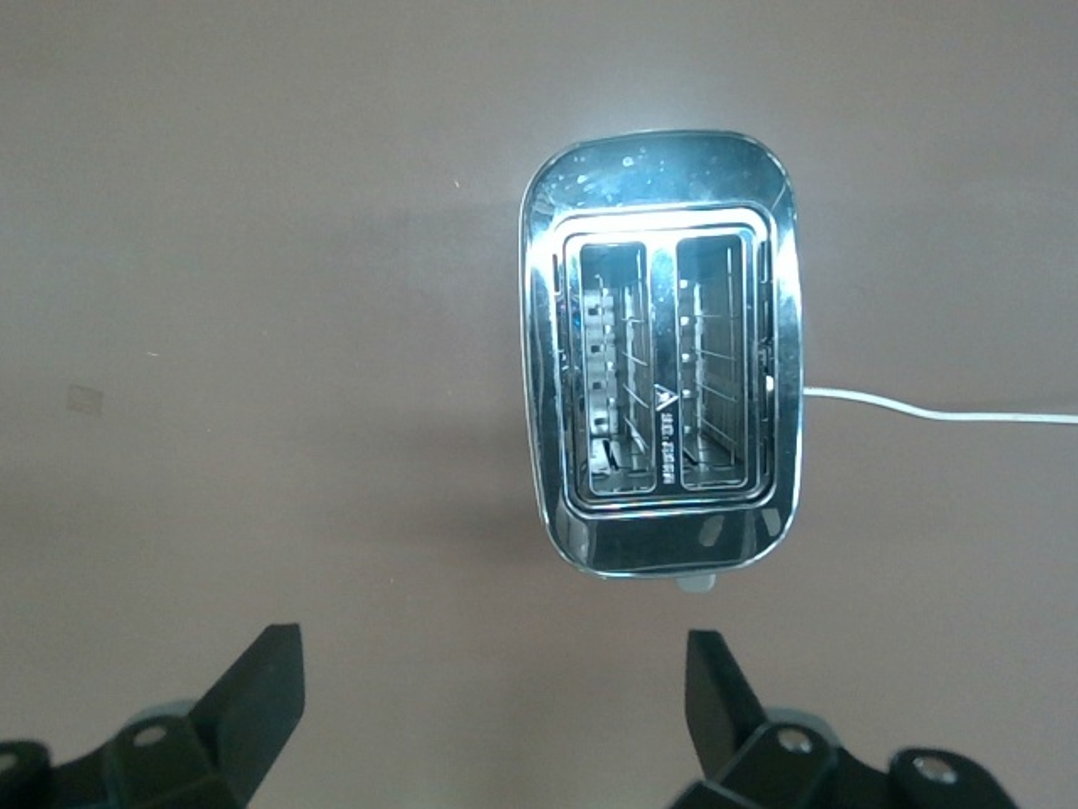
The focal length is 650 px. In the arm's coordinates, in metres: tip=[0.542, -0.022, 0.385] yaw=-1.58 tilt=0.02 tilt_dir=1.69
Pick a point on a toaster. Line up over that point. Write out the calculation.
Toaster: at (659, 354)
Going straight down, the gripper lands at: (529, 467)
Error right in the image ≈ 0.073 m
Error up in the image ≈ 0.064 m
Image right, in the arm's axes = (cos(yaw), sin(yaw)) = (cos(-1.58), sin(-1.58)) = (-0.009, -1.000)
Image up, in the arm's axes = (-sin(yaw), cos(yaw)) = (1.000, -0.009)
Move = error right × image right + error up × image up = 0.073 × (-0.009, -1.000) + 0.064 × (1.000, -0.009) = (0.063, -0.074) m
Target = tip + move = (0.542, -0.022) + (0.063, -0.074) = (0.605, -0.096) m
Distance to move = √(0.063² + (-0.074)²) = 0.097 m
Lined up before moving (within 0.02 m)? 0.097 ≥ 0.02, so no
